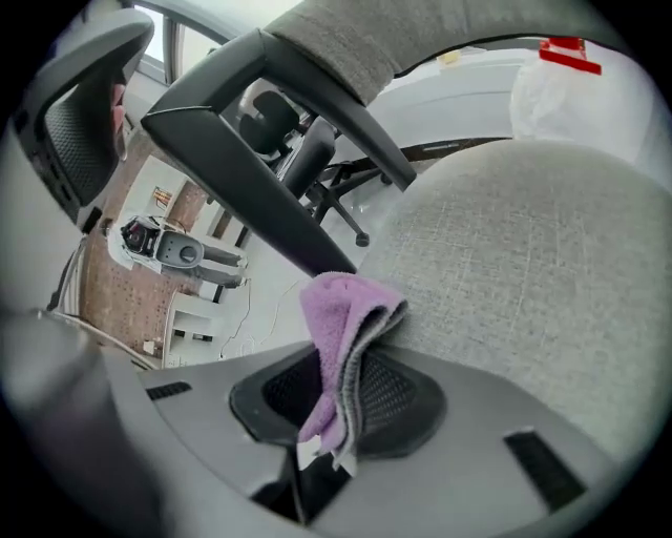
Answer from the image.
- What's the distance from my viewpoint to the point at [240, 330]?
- 1.31 m.
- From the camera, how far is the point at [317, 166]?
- 0.45 m.
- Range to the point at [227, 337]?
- 1.47 m.
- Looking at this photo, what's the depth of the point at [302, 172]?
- 0.46 m.
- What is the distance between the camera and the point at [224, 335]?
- 1.54 m.
